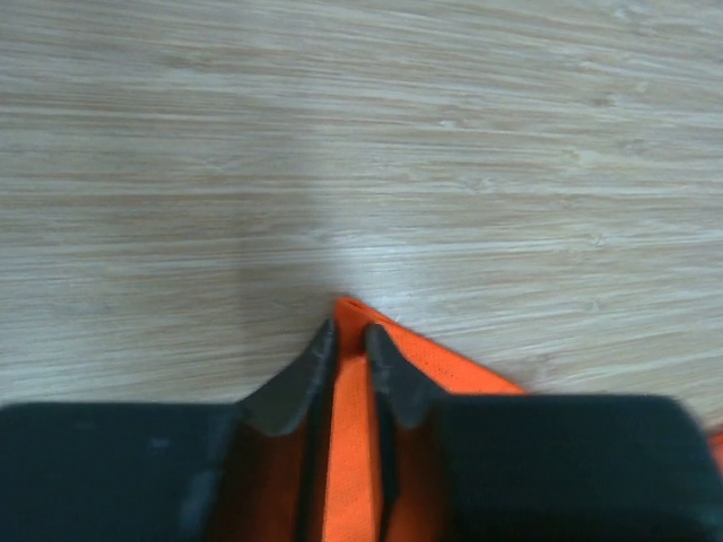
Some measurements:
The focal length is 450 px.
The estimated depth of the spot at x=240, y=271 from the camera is 13.8 centimeters.
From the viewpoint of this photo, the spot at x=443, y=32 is 14.4 centimeters away.
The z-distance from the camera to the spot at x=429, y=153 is 15.2 centimeters.
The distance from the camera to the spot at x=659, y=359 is 21.7 centimeters.
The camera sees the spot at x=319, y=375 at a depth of 9.4 centimeters.
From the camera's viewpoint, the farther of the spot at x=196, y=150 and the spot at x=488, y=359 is the spot at x=488, y=359.
